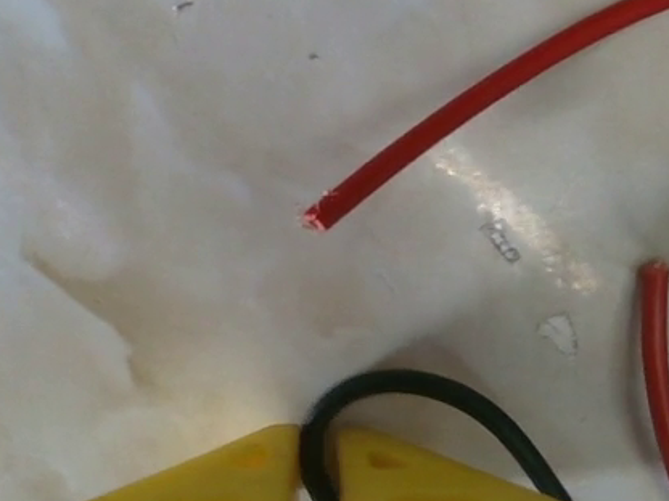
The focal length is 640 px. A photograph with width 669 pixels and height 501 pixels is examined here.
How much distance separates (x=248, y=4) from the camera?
72 millimetres

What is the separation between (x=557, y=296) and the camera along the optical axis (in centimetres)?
8.7

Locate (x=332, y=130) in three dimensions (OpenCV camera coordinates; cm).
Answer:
(0.0, -1.5, 7.8)

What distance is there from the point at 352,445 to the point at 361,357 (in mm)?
12

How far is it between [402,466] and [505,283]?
2.7 cm

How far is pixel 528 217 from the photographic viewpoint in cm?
8.3

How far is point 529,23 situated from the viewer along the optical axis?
0.246 ft

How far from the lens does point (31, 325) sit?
0.084 meters

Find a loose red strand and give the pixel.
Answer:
(346,198)

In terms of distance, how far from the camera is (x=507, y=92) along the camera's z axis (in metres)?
0.077

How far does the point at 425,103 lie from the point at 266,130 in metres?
0.020

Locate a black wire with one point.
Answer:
(418, 379)

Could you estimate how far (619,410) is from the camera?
0.094 meters

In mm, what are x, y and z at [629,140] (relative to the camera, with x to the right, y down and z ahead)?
(37, -14, 81)

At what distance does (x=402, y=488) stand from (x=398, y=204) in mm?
34

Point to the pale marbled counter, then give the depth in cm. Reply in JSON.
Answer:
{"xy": [41, 69], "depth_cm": 7.3}

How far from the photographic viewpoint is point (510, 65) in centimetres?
7.6
